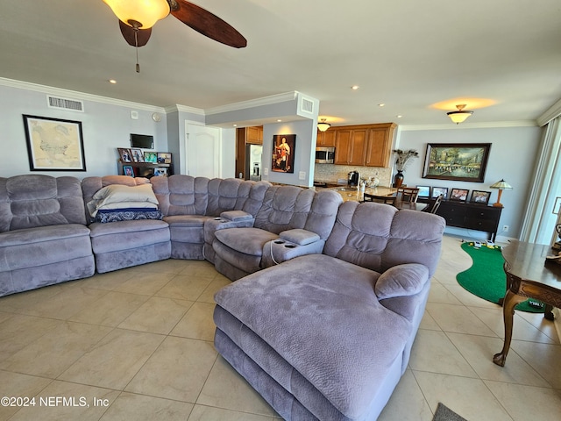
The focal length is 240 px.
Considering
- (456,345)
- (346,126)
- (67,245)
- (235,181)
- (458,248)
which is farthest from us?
(346,126)

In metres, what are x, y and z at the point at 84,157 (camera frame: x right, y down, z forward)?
(-3.56, -0.96, 4.43)

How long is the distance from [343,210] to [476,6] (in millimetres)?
1659

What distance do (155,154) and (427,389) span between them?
5.50 meters

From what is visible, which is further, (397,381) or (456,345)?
(456,345)

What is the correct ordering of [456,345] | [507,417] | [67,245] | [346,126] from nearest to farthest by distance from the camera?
[507,417], [456,345], [67,245], [346,126]

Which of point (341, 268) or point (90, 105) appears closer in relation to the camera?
point (341, 268)

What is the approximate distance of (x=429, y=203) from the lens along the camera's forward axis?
572 centimetres

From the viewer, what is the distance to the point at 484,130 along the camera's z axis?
518 centimetres

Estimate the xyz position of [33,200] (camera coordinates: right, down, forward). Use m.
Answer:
(-2.74, -0.11, 2.71)

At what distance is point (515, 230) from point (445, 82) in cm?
419

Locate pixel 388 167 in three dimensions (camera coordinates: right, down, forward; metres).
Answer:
(2.72, -1.07, 6.14)

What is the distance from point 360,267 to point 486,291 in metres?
1.96

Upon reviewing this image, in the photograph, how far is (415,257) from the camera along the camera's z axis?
6.13ft

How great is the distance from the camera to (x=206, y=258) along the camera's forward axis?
3.20 m

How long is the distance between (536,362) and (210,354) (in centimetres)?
232

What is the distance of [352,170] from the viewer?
21.8ft

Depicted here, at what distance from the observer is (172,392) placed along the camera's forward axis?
1412 millimetres

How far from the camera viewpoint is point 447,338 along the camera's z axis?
1990 millimetres

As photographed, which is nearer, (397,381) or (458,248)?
(397,381)

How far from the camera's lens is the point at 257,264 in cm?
236

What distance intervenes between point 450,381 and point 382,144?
5.23 meters

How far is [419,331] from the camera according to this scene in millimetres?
2061
